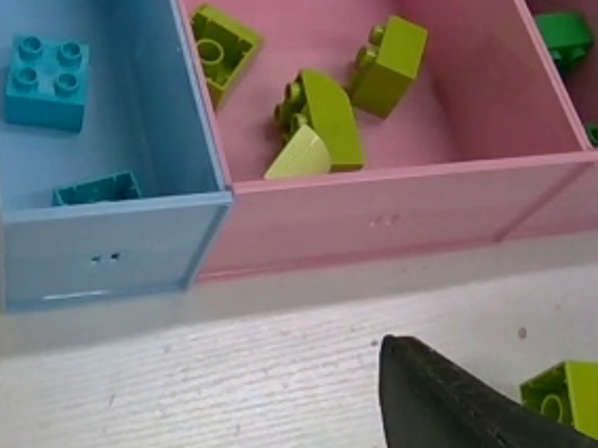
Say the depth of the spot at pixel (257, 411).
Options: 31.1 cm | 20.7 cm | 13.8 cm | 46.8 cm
31.1 cm
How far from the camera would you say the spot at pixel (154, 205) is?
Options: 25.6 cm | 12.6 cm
25.6 cm
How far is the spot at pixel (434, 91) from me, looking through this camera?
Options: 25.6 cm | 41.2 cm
41.2 cm
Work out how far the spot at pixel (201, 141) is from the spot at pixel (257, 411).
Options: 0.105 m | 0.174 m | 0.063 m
0.105 m
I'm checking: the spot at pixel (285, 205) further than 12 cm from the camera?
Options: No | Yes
Yes
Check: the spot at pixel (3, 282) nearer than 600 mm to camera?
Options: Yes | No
Yes
